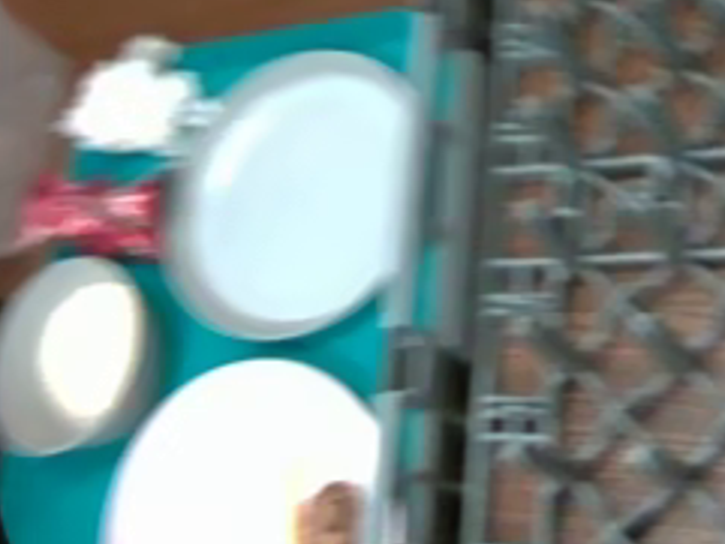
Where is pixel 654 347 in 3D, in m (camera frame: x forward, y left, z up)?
(0.455, -0.137, -0.035)

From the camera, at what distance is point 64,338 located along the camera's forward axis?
2.147ft

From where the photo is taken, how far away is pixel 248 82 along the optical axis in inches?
25.02

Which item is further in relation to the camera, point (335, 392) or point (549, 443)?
point (335, 392)

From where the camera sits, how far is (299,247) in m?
0.600

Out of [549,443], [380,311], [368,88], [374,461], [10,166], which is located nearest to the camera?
[374,461]

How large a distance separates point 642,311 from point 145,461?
0.983ft

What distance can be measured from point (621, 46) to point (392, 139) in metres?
0.147

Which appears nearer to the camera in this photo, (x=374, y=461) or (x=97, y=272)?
(x=374, y=461)

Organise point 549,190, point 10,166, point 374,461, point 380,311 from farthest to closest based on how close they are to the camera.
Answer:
point 10,166
point 380,311
point 549,190
point 374,461

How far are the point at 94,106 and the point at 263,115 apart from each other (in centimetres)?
12.1

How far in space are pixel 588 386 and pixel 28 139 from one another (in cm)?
45.1

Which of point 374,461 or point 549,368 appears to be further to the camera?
point 549,368

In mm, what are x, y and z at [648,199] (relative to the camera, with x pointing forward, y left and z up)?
(486, -145, 37)

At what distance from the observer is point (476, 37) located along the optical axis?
1.707 ft

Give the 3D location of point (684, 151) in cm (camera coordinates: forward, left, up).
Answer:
(48.4, -16.4, 6.1)

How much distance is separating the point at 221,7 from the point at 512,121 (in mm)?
282

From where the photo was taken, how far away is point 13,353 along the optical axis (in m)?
0.647

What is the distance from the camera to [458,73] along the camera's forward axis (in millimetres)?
504

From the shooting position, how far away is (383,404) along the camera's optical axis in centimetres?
43.1

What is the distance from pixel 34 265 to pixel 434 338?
0.371m

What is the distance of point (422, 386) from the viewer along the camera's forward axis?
44.8 cm

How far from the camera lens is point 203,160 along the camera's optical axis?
25.37 inches
